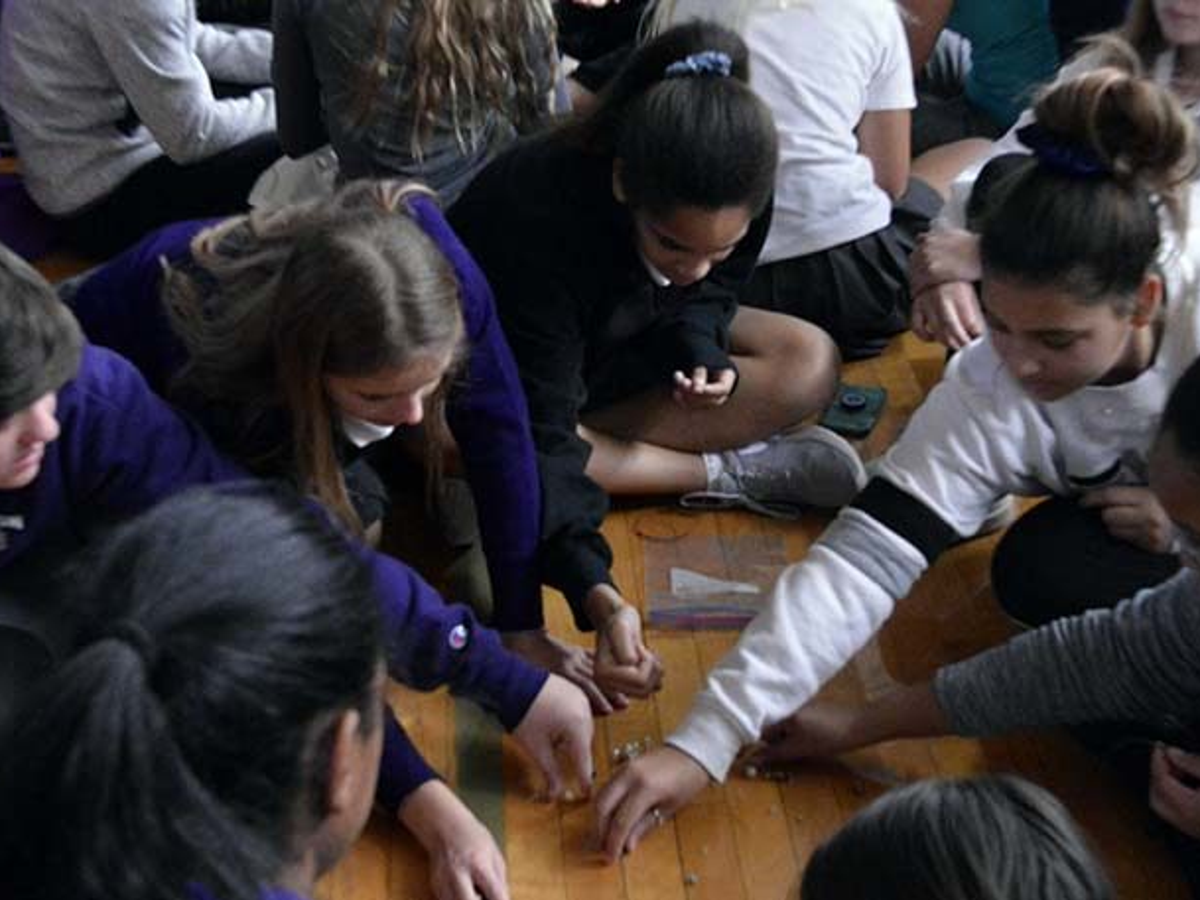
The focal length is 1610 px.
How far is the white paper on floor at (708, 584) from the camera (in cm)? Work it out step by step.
Edges: (668, 573), (759, 593)
Actual size: about 11.3 cm
Size in pixels = sqrt((759 - 668)^2 + (593 - 573)^2) = 93 px
Distance = focal length * actual size / size in pixels = 1610 * 11.3 / 93 = 195.6 cm
